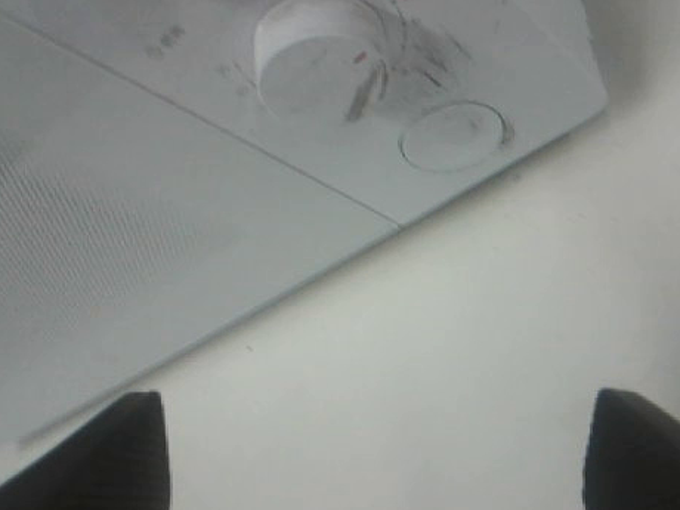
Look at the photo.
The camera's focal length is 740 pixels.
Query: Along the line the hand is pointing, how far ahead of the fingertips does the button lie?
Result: roughly 5.8 in
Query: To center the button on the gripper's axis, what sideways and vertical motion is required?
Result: 1.2 in right; 0.8 in up
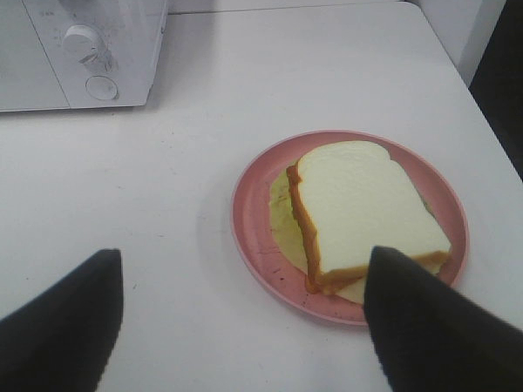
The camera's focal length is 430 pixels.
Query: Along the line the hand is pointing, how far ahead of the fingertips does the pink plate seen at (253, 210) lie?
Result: roughly 11.1 in
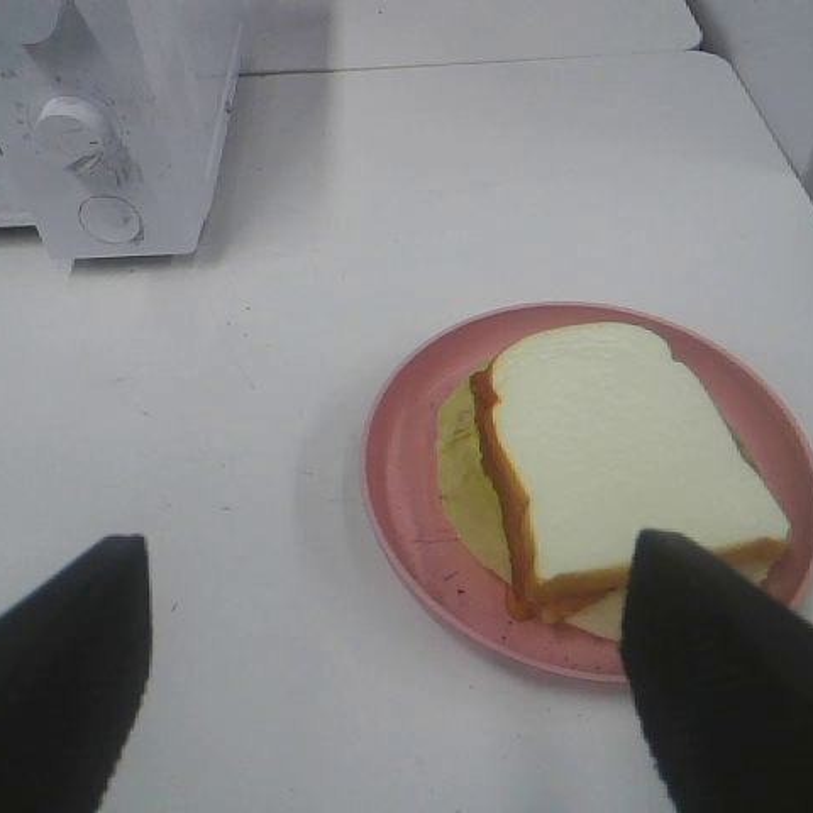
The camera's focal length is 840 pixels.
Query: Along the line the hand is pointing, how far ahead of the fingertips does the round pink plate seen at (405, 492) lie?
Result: roughly 10.5 in
